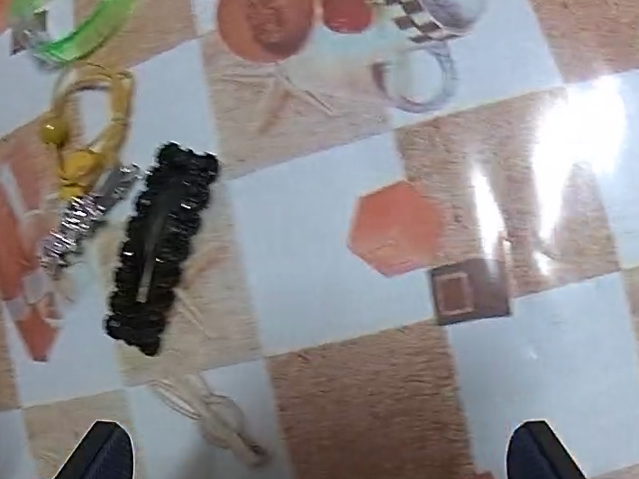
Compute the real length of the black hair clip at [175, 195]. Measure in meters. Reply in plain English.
About 0.079 meters, I think.
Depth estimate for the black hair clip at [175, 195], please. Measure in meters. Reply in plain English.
Looks like 0.202 meters.
